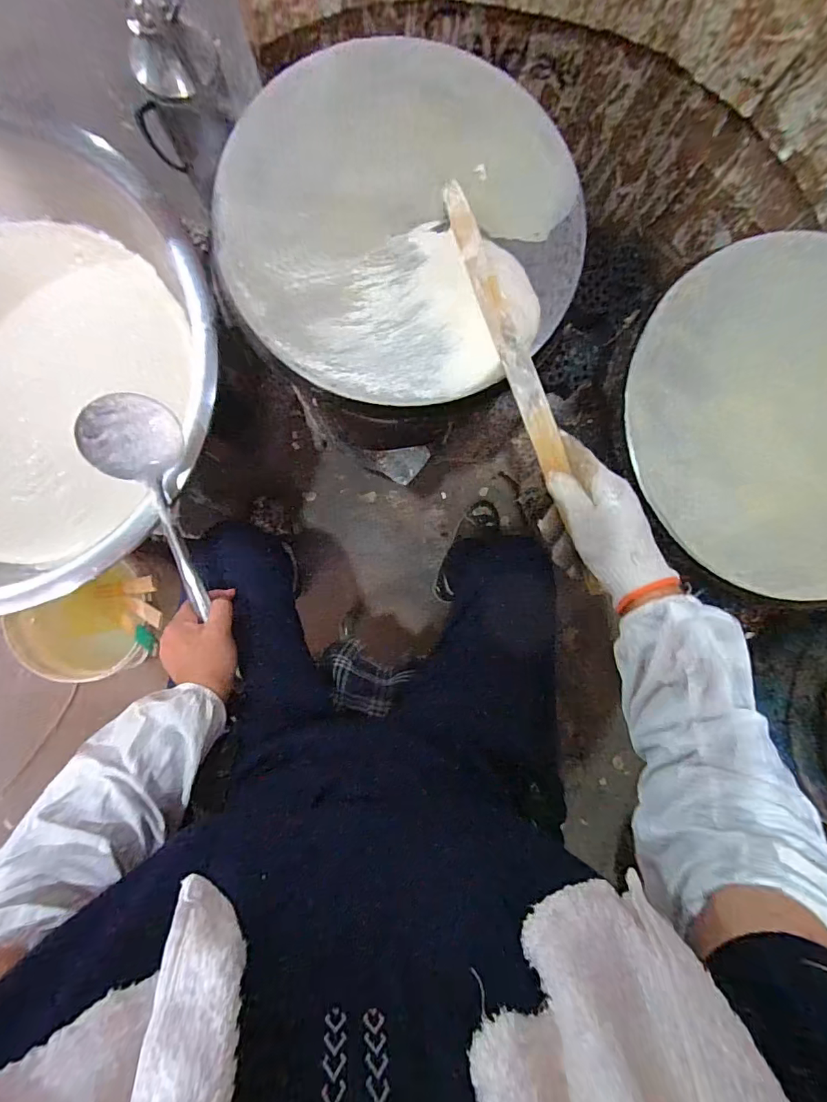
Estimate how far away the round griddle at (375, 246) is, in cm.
49.3
